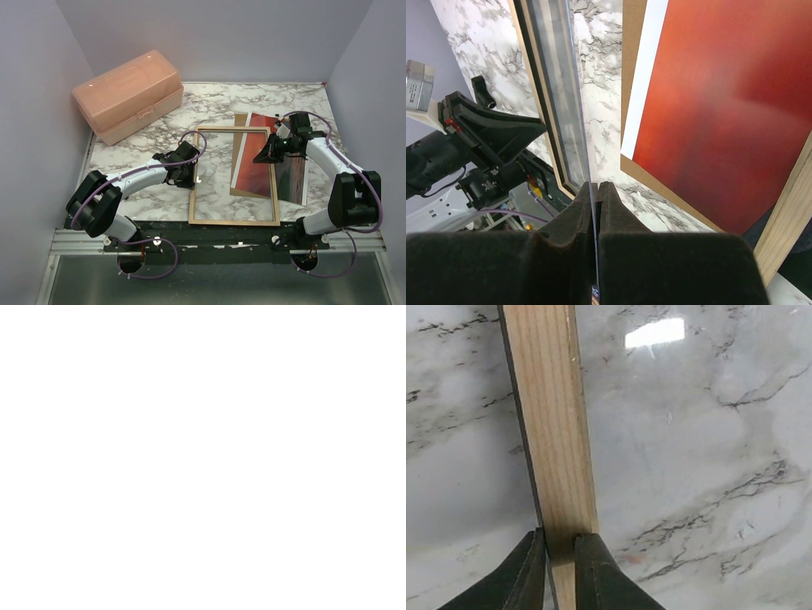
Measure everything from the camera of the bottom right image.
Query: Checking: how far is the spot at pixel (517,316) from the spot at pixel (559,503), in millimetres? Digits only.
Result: 54
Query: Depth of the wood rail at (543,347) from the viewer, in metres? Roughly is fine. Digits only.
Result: 0.12
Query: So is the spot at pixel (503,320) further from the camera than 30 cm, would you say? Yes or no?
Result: No.
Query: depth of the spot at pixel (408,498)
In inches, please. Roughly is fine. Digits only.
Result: 6
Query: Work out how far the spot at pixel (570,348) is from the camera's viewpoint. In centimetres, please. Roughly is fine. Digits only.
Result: 12
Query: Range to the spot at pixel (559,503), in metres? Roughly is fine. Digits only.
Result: 0.14
